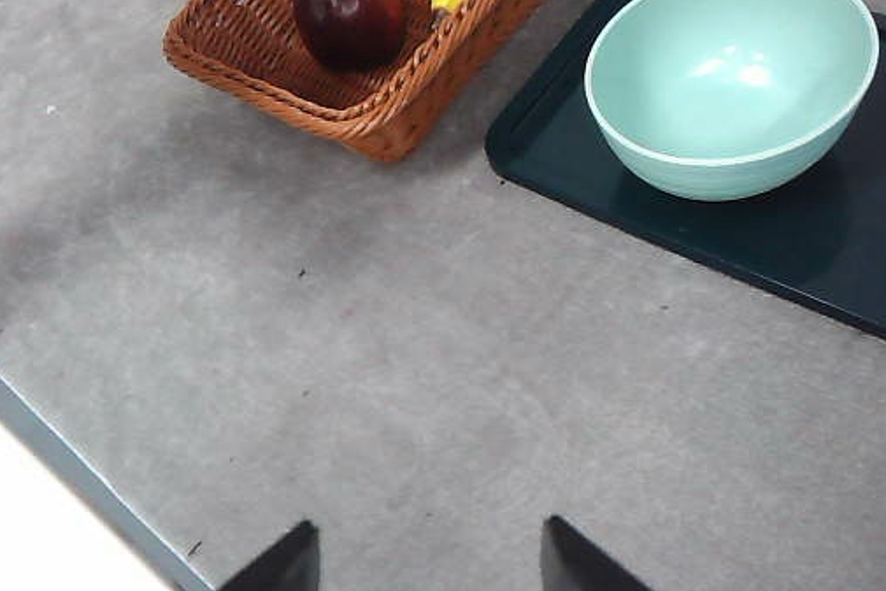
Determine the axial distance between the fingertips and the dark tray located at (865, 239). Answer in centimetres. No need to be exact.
24 centimetres
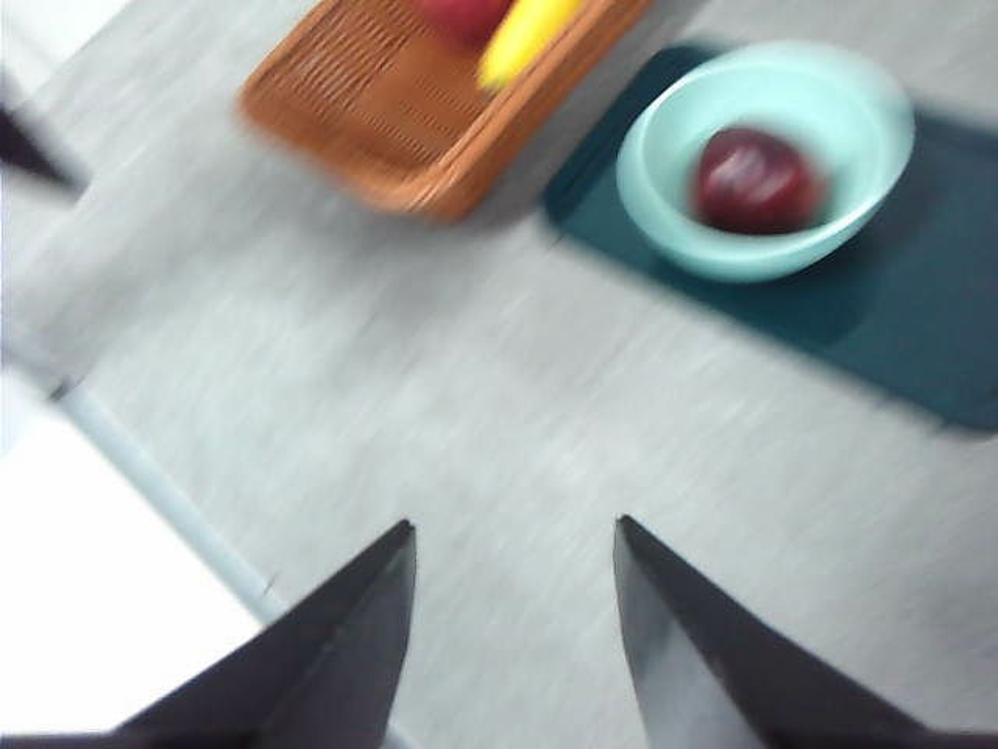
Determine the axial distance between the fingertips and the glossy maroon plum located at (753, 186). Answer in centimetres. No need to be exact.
23 centimetres
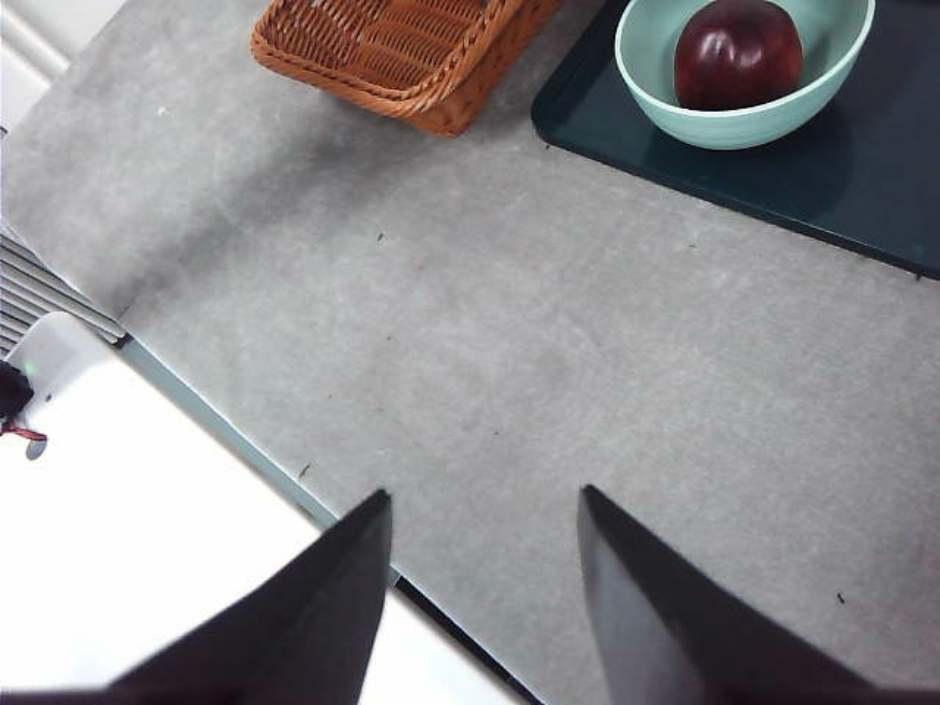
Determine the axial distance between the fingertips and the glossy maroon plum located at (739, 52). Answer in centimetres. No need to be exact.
25 centimetres
